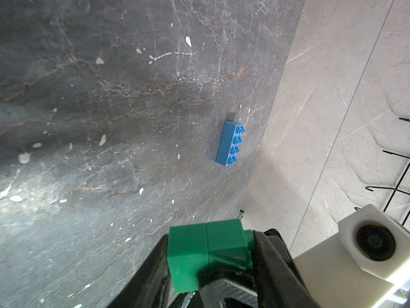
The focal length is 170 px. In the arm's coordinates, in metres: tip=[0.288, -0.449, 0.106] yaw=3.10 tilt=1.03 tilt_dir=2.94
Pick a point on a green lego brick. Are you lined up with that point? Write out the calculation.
Green lego brick: pixel (206, 250)
Spot straight below the gripper: (117, 182)
Error right in the image ~ -0.013 m, after correcting for the viewing angle (in raw pixels, the point is right of the landing spot)
Error up in the image ~ 0.019 m, after correcting for the viewing angle (in raw pixels, the point is below the landing spot)
Image right, in the arm's axes = (cos(yaw), sin(yaw)) = (cos(3.10), sin(3.10)) = (-0.999, 0.042)
Image up, in the arm's axes = (-sin(yaw), cos(yaw)) = (-0.042, -0.999)
Move = error right * image right + error up * image up = -0.013 * (-0.999, 0.042) + 0.019 * (-0.042, -0.999) = (0.012, -0.020) m
Target = tip + move = (0.288, -0.449) + (0.012, -0.020) = (0.300, -0.469) m
Length of the move = sqrt(0.012**2 + (-0.020)**2) = 0.023 m
Lined up (within 0.02 m)? 0.023 >= 0.02, so no
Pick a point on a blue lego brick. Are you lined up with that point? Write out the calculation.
Blue lego brick: pixel (228, 144)
Spot straight below the gripper: (117, 182)
Error right in the image ~ 0.151 m
Error up in the image ~ -0.047 m, after correcting for the viewing angle (in raw pixels, the point is above the landing spot)
Image right, in the arm's axes = (cos(yaw), sin(yaw)) = (cos(3.10), sin(3.10)) = (-0.999, 0.042)
Image up, in the arm's axes = (-sin(yaw), cos(yaw)) = (-0.042, -0.999)
Move = error right * image right + error up * image up = 0.151 * (-0.999, 0.042) + (-0.047) * (-0.042, -0.999) = (-0.149, 0.053) m
Target = tip + move = (0.288, -0.449) + (-0.149, 0.053) = (0.139, -0.396) m
Length of the move = sqrt((-0.149)**2 + 0.053**2) = 0.158 m
Lined up (within 0.02 m)? 0.158 >= 0.02, so no
